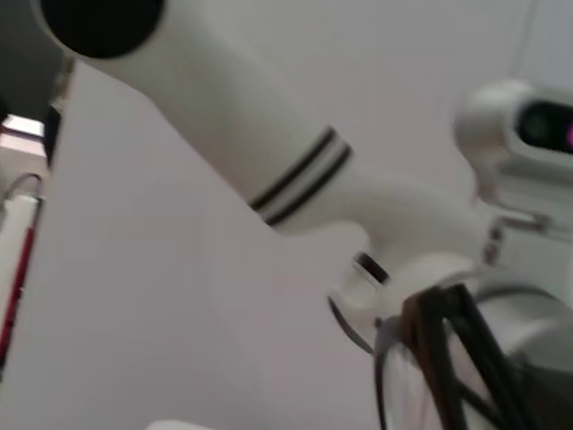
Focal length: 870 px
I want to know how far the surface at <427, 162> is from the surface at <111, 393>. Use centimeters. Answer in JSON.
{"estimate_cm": 32.2}
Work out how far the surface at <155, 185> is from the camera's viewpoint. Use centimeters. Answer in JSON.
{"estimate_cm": 71.4}
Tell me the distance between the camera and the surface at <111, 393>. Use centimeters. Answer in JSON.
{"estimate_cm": 73.1}
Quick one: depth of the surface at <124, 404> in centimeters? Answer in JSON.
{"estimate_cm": 73.1}
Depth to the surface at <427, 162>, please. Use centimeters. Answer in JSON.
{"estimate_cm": 69.2}
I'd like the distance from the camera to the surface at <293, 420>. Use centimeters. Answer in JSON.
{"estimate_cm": 71.7}
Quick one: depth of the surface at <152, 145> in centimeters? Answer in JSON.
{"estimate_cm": 71.2}
